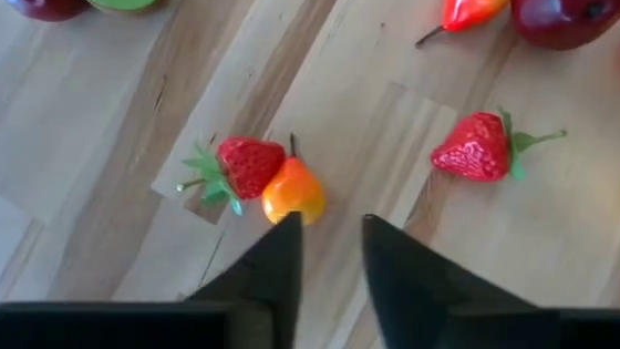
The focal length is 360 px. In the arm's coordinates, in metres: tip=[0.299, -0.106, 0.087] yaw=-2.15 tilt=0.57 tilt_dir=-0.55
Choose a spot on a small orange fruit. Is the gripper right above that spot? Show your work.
Small orange fruit: at (293, 194)
Spot straight below the gripper: (320, 240)
Offset right in the image ≈ -0.013 m
Offset up in the image ≈ 0.019 m
Image right, in the arm's axes = (cos(yaw), sin(yaw)) = (cos(-2.15), sin(-2.15)) = (-0.547, -0.837)
Image up, in the arm's axes = (-sin(yaw), cos(yaw)) = (0.837, -0.547)
Move = offset right * image right + offset up * image up = -0.013 * (-0.547, -0.837) + 0.019 * (0.837, -0.547) = (0.023, 0.000) m
New position = tip + move = (0.299, -0.106) + (0.023, 0.000) = (0.322, -0.106) m
Length of the move = sqrt(0.023^2 + 0.000^2) = 0.023 m
Lined up (within 0.02 m)? 0.023 >= 0.02, so no
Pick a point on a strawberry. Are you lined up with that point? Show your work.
Strawberry: at (245, 166)
Spot straight below the gripper: (320, 240)
Offset right in the image ≈ -0.036 m
Offset up in the image ≈ 0.033 m
Image right, in the arm's axes = (cos(yaw), sin(yaw)) = (cos(-2.15), sin(-2.15)) = (-0.547, -0.837)
Image up, in the arm's axes = (-sin(yaw), cos(yaw)) = (0.837, -0.547)
Move = offset right * image right + offset up * image up = -0.036 * (-0.547, -0.837) + 0.033 * (0.837, -0.547) = (0.047, 0.012) m
New position = tip + move = (0.299, -0.106) + (0.047, 0.012) = (0.346, -0.094) m
Length of the move = sqrt(0.047^2 + 0.012^2) = 0.049 m
Lined up (within 0.02 m)? 0.049 >= 0.02, so no
